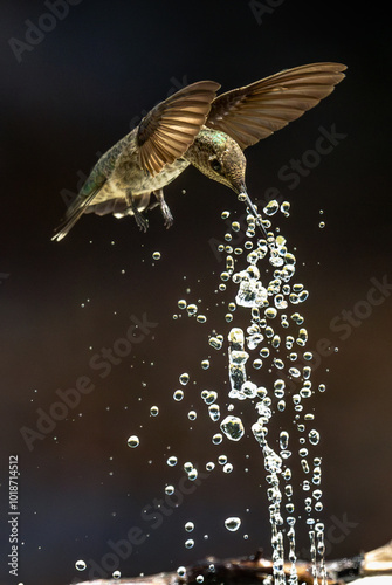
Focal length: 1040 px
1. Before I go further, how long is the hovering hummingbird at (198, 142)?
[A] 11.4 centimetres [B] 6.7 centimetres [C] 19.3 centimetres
A
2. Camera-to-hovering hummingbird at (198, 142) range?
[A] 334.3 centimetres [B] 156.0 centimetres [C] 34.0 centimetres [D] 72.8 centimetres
C
